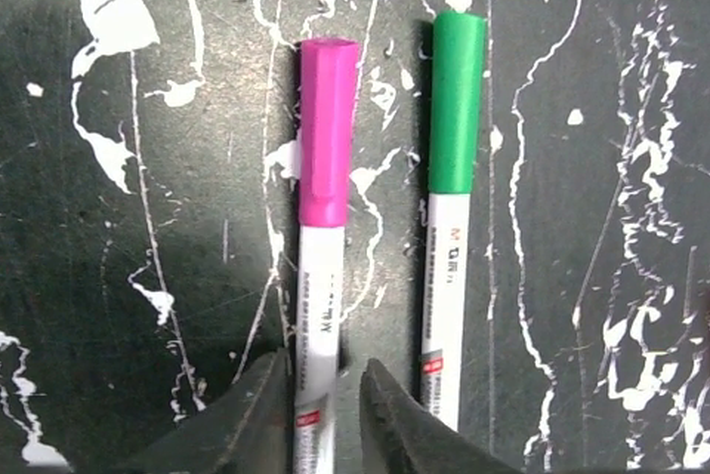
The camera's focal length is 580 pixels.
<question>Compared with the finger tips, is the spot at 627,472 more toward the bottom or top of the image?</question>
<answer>bottom</answer>
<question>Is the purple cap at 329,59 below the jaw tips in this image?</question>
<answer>no</answer>
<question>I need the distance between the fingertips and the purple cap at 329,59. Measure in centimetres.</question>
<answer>approx. 7.3cm</answer>
